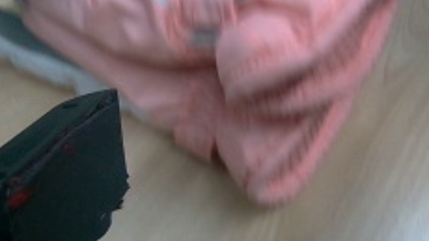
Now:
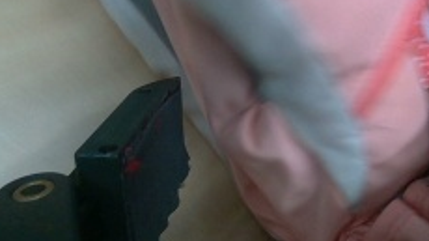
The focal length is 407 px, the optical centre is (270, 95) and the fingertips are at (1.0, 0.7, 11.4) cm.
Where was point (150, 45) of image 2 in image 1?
[51, 70]
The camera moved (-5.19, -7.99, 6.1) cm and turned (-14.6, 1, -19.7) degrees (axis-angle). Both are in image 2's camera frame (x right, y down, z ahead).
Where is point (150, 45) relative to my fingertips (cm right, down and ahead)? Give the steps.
Match in image 1: (51, 70)
Lens distortion: small
Without the rotation = (51, 70) rotated by (14.6, -1, 19.7) degrees = (67, -119)
Parallax in y = -119 - 45 = -164 px
Pixels from centre = -119 - 95 = -214 px
Depth = (focal length * move down - pixels from centre * move ahead) / parallax = (407 * (-7.99) - (-214) * 6.1) / (-164) = (-3251.93 - (-1305.4)) / (-164) = -1946.53 / (-164) = 11.9 cm
Right of the camera = (x - centre x) * depth / focal length = (150 - 270) * 11.9 / 407 = -3.5 cm
Down from the camera = (y - centre y) * depth / focal length = (45 - 95) * 11.9 / 407 = -1.5 cm
Offset = (right, down, depth) - fingertips = (-3.5, -1.5, 11.9) - (1.0, 0.7, 11.4) = (-4.5, -2.2, 0.5) cm
Would the fingertips close on that exact spot? no
